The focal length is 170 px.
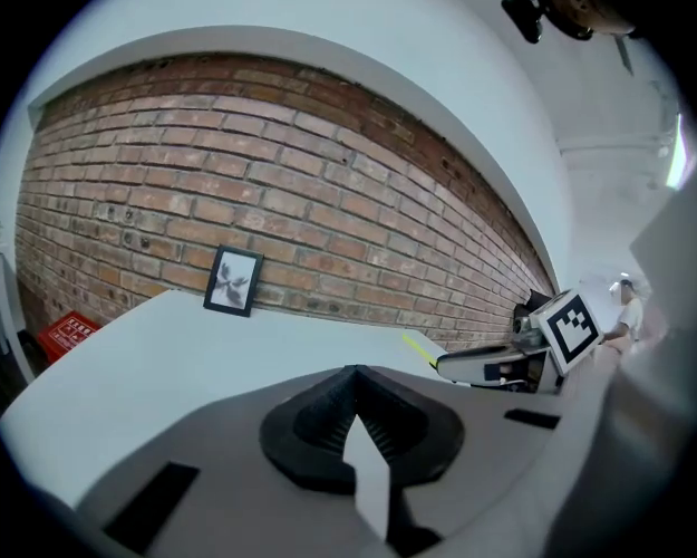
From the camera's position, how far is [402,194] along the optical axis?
0.47m

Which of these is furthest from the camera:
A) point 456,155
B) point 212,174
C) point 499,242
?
point 499,242

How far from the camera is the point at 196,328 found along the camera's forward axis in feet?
0.80

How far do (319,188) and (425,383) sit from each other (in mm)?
443

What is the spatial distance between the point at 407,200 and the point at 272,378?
556 millimetres

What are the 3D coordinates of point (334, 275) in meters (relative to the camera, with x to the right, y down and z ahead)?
(-0.040, -0.011, 0.456)

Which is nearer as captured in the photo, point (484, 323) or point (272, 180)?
point (272, 180)

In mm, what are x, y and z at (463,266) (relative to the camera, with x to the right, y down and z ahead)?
(478, -53, 618)

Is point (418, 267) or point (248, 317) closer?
point (248, 317)

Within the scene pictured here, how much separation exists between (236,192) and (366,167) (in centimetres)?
34.2

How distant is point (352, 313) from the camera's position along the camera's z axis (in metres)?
0.50

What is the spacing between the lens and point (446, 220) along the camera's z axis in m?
0.54

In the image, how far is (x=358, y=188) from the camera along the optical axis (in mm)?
422

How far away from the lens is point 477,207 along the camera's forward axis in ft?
1.91

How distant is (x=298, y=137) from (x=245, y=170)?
155mm

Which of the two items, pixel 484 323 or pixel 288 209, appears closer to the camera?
pixel 288 209

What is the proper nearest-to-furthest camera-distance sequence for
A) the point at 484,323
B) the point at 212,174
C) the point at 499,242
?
the point at 212,174, the point at 499,242, the point at 484,323

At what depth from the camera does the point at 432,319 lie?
62.1 centimetres

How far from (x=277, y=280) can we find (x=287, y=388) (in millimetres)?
374

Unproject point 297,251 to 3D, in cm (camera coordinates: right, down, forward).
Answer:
(-13.0, -6.9, 41.2)

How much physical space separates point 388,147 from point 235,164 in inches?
16.58

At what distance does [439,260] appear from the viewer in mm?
568

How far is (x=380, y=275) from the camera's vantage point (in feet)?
1.65
